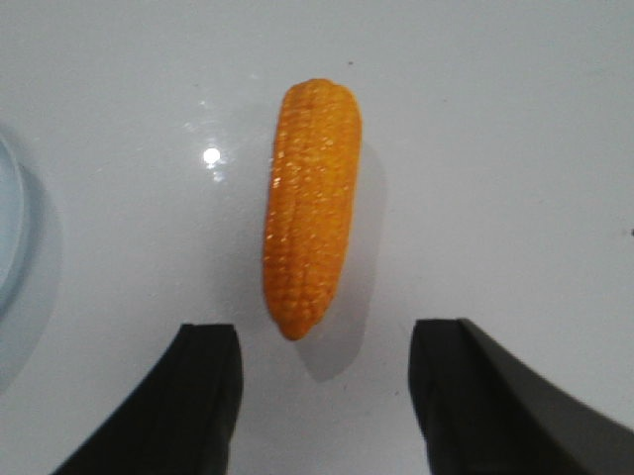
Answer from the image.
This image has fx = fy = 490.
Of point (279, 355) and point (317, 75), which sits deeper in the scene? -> point (317, 75)
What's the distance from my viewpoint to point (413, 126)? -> 28.9 centimetres
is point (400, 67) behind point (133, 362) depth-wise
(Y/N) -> Y
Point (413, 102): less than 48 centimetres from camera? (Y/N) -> Y
